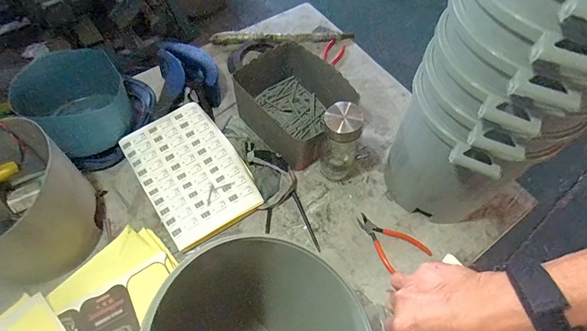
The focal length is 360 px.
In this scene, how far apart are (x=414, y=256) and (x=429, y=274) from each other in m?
0.382

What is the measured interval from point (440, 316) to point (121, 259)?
0.560 metres

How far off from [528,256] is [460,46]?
3.954 ft

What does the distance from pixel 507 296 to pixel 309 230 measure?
45.8 cm

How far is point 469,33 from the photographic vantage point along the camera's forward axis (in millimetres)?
415

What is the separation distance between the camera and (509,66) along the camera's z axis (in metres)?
0.390

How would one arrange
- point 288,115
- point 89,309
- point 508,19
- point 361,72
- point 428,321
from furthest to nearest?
1. point 361,72
2. point 288,115
3. point 89,309
4. point 508,19
5. point 428,321

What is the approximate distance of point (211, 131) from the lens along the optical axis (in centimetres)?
77.4

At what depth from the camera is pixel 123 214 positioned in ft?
2.376

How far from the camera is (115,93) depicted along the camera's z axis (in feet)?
2.535

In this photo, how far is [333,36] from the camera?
3.277ft

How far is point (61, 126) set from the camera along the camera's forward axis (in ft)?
2.394

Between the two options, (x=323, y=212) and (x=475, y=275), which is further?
(x=323, y=212)

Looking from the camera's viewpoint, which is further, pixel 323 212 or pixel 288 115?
pixel 288 115

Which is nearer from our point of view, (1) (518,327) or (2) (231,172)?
(1) (518,327)

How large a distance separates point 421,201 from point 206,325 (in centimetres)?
46.3

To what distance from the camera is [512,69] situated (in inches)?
15.32

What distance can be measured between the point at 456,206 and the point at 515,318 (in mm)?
483

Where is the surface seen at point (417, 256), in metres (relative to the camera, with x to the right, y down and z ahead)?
(0.234, 0.171, 0.686)

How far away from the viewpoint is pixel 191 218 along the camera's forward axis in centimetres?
68.7

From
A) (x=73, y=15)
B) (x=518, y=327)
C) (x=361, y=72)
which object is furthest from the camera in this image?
(x=73, y=15)

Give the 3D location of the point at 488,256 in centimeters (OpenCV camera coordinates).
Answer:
(71.3, 33.1, 133.4)

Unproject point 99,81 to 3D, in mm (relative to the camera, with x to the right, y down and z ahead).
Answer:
(-402, -173, 754)
